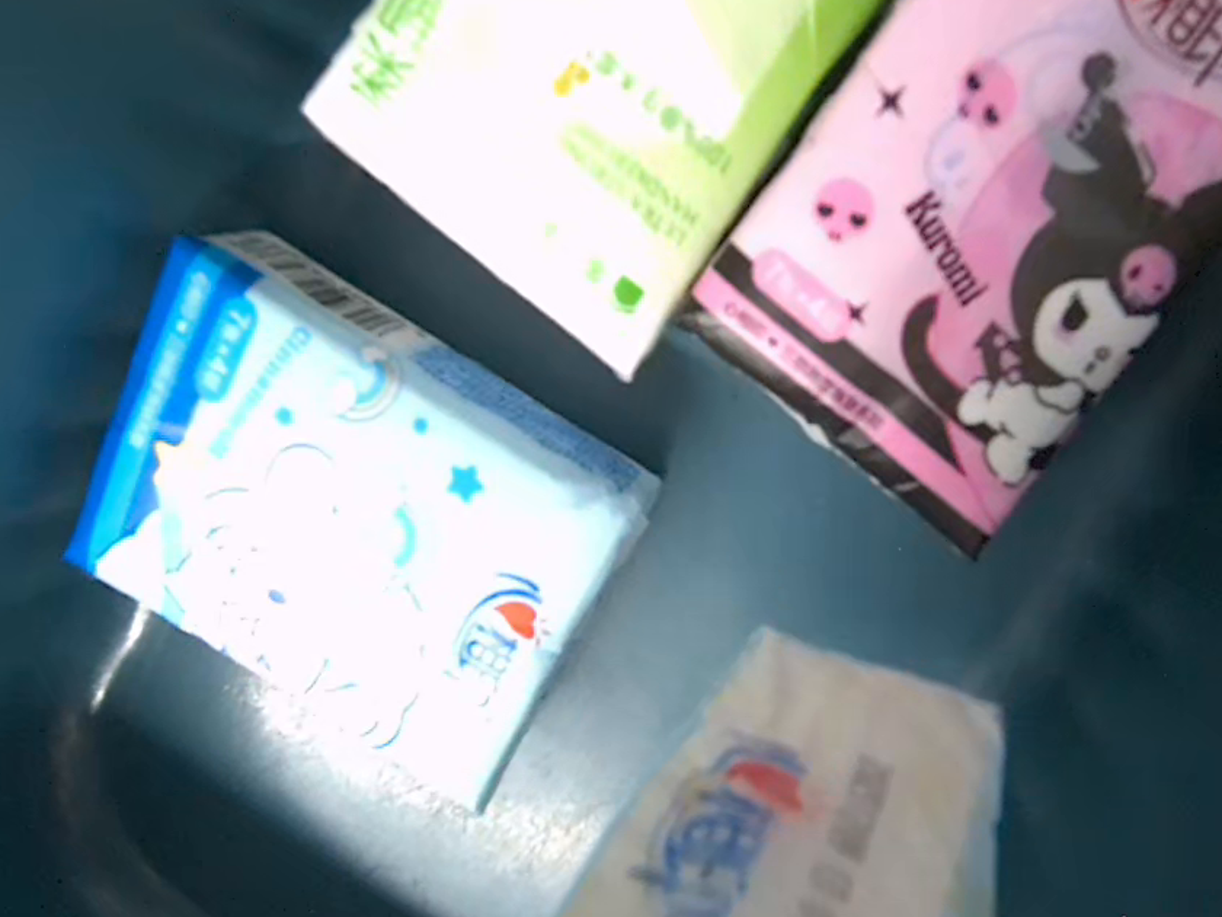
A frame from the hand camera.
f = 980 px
Which of the two gets the larger horizontal pixel coordinate, the blue-white packet at column 348, row 504 or the green packet at column 572, row 79?
Answer: The green packet.
If you walked around to the far side and faced the camera, would the blue-white packet at column 348, row 504 be on your left or right relative to the green packet at column 572, row 79?
Answer: Right.
If fog creeps into the image from the bottom edge, which of the green packet at column 572, row 79 or the blue-white packet at column 348, row 504 is swallowed first?
Answer: The blue-white packet.
